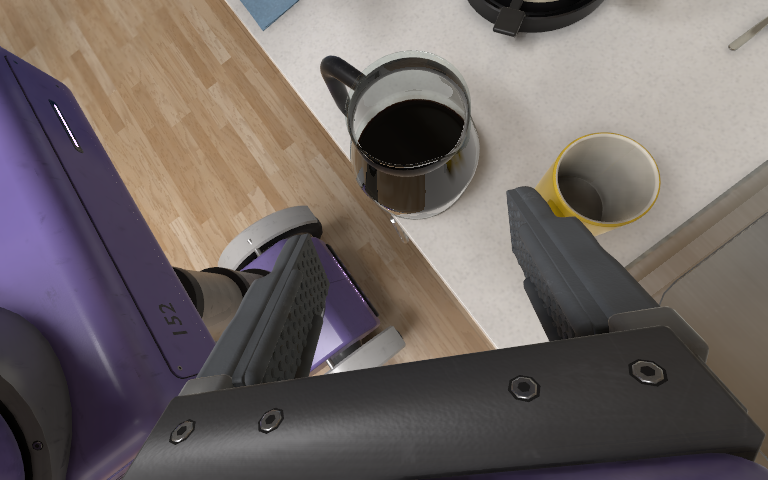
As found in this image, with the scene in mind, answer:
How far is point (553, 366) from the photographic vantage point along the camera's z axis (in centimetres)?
5.8

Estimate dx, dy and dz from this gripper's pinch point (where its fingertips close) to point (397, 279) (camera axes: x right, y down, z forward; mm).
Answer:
(38, 143, 1154)

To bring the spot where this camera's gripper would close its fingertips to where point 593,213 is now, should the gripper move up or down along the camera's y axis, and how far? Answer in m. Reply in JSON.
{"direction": "up", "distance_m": 0.028}

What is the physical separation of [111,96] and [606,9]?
1971 millimetres

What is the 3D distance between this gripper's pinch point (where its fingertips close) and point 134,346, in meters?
0.201

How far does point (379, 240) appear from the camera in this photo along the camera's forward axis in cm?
134.2

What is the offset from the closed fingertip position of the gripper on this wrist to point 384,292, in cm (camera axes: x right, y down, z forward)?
(-0.9, 18.9, 115.3)

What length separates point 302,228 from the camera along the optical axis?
3.685 feet

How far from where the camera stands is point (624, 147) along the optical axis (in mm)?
300

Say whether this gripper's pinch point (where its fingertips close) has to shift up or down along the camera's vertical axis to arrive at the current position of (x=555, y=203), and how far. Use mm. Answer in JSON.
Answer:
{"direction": "up", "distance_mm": 31}

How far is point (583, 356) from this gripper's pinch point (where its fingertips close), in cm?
9.9

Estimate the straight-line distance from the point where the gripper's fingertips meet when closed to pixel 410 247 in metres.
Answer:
1.170

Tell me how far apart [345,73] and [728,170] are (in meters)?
0.392

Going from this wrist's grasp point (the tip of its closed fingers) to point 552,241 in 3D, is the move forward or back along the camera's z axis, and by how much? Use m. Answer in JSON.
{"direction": "back", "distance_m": 0.049}

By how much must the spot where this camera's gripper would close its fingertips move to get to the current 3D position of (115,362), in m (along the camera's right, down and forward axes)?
(-0.177, 0.075, 0.070)

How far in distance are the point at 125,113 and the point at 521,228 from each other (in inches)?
78.67

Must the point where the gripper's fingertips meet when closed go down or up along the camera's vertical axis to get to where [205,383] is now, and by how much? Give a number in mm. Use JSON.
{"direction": "down", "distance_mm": 34}

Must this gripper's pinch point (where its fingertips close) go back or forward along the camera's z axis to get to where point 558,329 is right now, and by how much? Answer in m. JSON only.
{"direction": "back", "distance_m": 0.052}

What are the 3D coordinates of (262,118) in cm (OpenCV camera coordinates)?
(-50.6, -50.6, 150.5)

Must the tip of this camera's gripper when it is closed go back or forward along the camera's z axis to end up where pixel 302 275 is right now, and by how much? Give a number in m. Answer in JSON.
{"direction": "back", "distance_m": 0.023}
